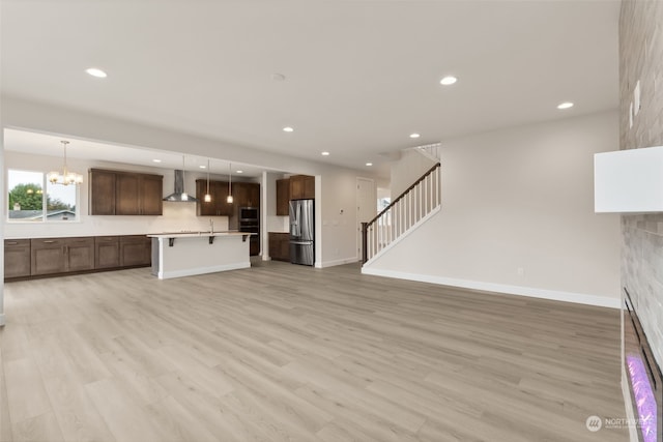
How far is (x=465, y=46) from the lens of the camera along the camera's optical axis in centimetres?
247

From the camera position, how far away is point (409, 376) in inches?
88.9

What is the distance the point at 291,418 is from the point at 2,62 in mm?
3982

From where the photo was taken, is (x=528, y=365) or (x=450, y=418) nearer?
(x=450, y=418)

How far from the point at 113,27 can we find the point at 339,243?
667 centimetres

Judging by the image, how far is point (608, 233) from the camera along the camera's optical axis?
406 centimetres

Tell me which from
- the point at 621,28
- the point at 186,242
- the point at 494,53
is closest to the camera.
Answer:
the point at 621,28

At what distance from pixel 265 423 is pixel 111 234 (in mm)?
7789

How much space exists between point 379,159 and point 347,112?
11.3ft

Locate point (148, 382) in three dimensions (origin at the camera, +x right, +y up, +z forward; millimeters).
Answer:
(-1381, -1221, 2176)

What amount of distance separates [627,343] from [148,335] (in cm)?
397

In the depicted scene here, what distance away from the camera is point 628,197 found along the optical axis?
910mm

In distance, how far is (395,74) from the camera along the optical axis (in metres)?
2.95

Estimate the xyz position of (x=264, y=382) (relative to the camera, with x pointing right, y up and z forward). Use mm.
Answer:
(-506, -1223, 2180)

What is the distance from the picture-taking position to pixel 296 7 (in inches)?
79.6

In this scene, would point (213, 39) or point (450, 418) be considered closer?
point (450, 418)

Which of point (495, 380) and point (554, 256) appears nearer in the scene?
point (495, 380)

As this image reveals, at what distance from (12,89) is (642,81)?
17.7 feet

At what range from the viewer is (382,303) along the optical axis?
4.26 metres

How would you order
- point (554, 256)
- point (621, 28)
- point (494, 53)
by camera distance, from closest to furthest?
point (621, 28), point (494, 53), point (554, 256)

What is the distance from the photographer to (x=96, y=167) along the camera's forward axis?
23.7 ft

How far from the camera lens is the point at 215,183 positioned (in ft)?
30.4

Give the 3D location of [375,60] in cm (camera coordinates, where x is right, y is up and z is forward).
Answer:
(41, 151, 271)
